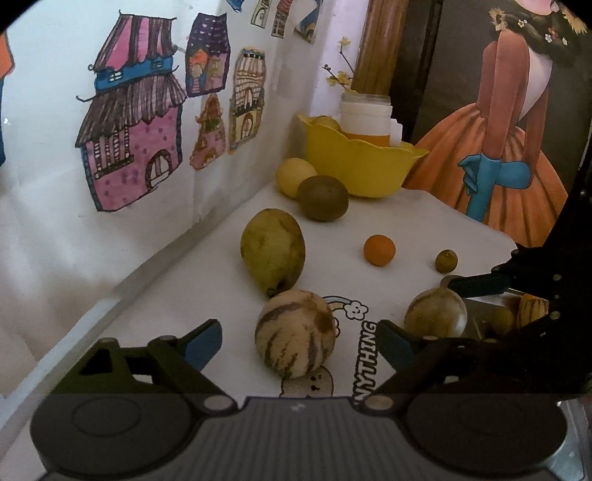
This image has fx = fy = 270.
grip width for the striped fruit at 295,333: 47 mm
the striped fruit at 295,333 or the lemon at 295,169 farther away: The lemon
